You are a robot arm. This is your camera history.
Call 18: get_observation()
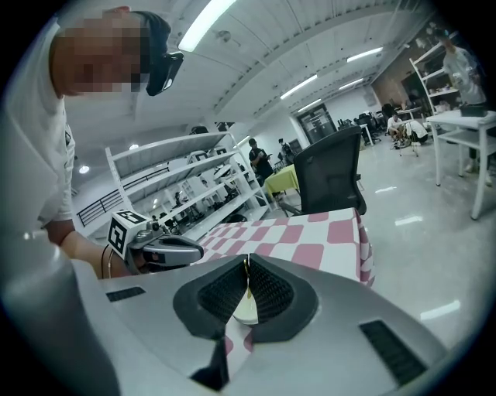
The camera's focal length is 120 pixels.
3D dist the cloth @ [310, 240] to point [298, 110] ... 5.92 m.
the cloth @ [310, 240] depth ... 0.28 m.
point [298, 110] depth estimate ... 4.25 m.
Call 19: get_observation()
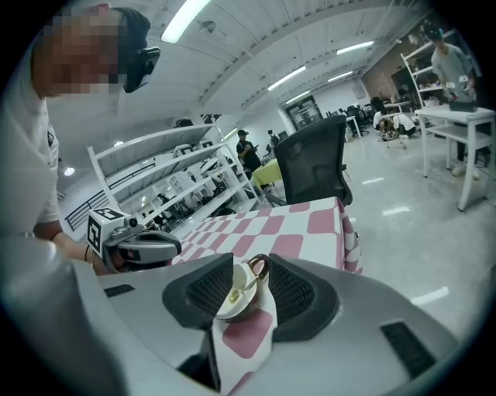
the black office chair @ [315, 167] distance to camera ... 0.57 m.
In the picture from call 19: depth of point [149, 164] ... 4.40 m.
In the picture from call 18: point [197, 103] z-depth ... 2.09 m.
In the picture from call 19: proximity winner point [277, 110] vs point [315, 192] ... Point [315, 192].
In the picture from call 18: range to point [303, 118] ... 4.54 m.
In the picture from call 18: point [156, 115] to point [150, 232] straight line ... 2.68 m.
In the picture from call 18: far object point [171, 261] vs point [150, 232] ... Point [150, 232].
